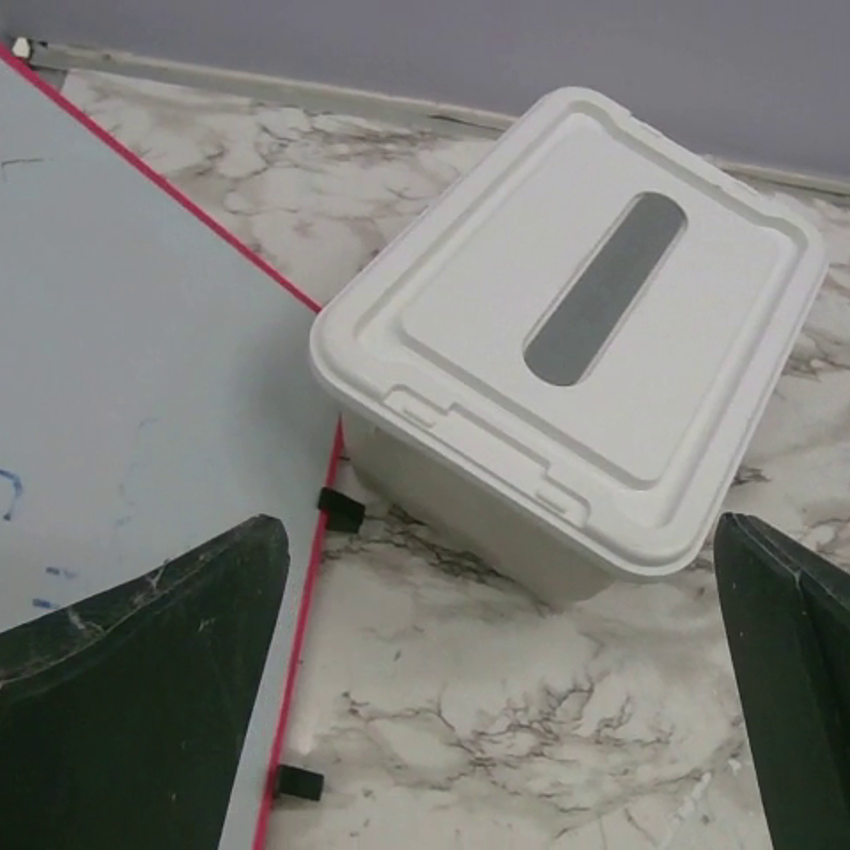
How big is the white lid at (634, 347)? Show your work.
Real span ~ 20.9 cm
Edges: (419, 217), (756, 422)
Span in the image = sqrt((756 - 419)**2 + (422 - 217)**2) = 394 px
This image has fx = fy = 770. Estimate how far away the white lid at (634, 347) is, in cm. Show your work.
Depth = focal length * real span / span in the image = 770 * 20.9 / 394 = 40.8 cm
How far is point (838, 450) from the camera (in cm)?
61.4
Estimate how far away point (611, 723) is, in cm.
46.2
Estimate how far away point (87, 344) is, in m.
0.337
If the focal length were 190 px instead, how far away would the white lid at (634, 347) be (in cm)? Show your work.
Depth = focal length * real span / span in the image = 190 * 20.9 / 394 = 10.1 cm
